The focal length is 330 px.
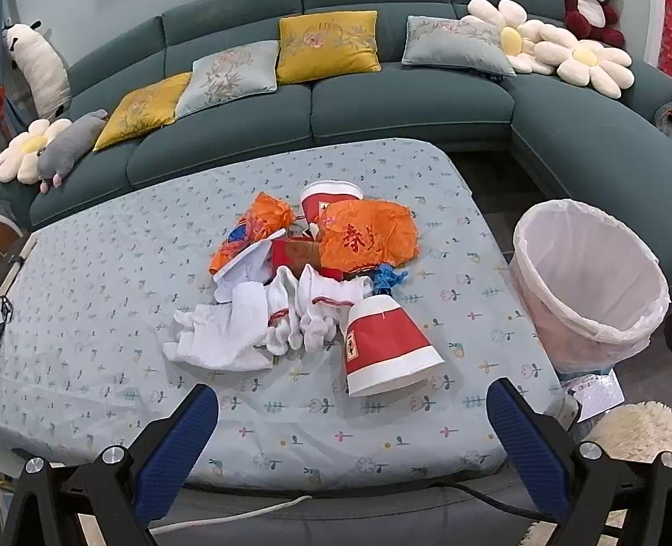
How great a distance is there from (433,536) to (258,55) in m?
1.475

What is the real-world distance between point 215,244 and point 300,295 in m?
0.216

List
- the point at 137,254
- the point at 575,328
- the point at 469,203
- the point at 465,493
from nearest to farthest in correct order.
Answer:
1. the point at 465,493
2. the point at 575,328
3. the point at 469,203
4. the point at 137,254

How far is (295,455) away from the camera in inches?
10.60

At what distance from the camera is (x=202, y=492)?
0.255 meters

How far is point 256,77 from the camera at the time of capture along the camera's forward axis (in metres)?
1.056

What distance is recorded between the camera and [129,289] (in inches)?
17.75

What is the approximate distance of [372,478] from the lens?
0.829 ft

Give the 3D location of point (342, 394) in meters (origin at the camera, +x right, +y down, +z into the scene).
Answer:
(0.005, 0.118, 0.305)

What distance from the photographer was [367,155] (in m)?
0.597

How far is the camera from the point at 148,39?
1.170 metres

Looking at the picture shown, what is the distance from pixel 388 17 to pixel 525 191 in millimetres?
979

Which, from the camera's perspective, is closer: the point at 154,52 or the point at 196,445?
the point at 196,445

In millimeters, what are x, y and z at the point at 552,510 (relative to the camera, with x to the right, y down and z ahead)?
(53, 59, 52)

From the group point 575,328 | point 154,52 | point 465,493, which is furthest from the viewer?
point 154,52

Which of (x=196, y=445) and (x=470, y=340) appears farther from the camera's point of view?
(x=470, y=340)

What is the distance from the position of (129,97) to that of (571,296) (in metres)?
1.750

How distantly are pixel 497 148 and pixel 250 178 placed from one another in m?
0.917

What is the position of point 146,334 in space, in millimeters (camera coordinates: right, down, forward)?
(-255, 80, 386)

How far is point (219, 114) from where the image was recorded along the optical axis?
3.340 ft

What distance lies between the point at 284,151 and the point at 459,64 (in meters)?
0.723

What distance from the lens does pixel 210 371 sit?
0.340m
